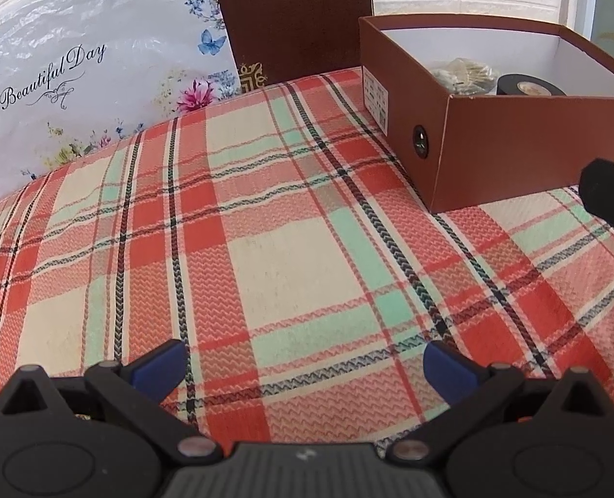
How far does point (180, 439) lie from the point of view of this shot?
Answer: 6.0cm.
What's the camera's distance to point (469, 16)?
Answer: 30.4cm.
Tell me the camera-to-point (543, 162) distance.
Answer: 24.3cm.
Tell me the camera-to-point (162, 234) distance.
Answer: 28.6cm.
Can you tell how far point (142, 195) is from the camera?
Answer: 32.4cm.
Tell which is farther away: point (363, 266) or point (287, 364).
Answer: Point (363, 266).
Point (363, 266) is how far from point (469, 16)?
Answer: 30.5cm.
